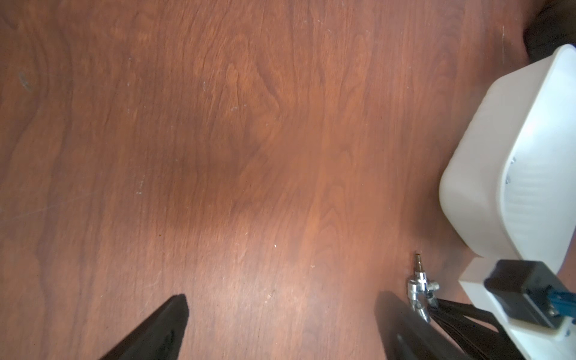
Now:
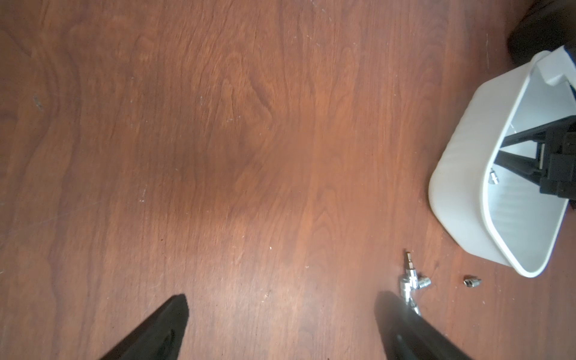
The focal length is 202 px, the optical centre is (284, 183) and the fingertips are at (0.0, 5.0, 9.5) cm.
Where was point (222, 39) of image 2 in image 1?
[228, 20]
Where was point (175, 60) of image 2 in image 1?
[177, 41]
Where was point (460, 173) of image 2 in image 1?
[473, 171]
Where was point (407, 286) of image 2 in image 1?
[414, 288]
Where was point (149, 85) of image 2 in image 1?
[148, 67]
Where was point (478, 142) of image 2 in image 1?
[493, 139]
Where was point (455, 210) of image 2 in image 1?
[467, 210]
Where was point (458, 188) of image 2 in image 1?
[472, 187]
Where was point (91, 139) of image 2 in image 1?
[84, 124]
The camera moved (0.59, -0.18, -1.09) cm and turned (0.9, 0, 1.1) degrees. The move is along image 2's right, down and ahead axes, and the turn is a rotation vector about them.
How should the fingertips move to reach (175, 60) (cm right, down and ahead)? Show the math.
In image 1: (177, 41)
Lens distortion: small
With the camera's turn undone = (177, 41) rotated by (-0.9, 0, -1.1) degrees = (176, 48)
Parallax in y = 48 − 60 = -12 px
Pixels from centre = 48 − 183 = -135 px
Depth = (focal length × move down − pixels from centre × move ahead) ÷ parallax = (202 × (-0.18) − (-135) × (-1.09)) ÷ (-12) = (-36.36 − 147.15) ÷ (-12) = -183.51 ÷ (-12) = 15.3 cm
Right of the camera ≈ -8.3 cm
Down from the camera ≈ -8.8 cm
From the fingertips = (right, down, depth) − fingertips = (-8.3, -8.8, 15.3) − (0.0, 5.0, 9.5) = (-8.3, -13.8, 5.8) cm
Between the fingers? no
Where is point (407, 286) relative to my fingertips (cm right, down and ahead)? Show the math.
In image 1: (414, 288)
Lens distortion: small, but non-square pixels can throw off triangulation
Depth ≈ 24.4 cm
Right of the camera ≈ 14.9 cm
Down from the camera ≈ 11.6 cm
From the fingertips = (right, down, depth) − fingertips = (14.9, 11.6, 24.4) − (0.0, 5.0, 9.5) = (14.9, 6.6, 14.9) cm
Between the fingers? no
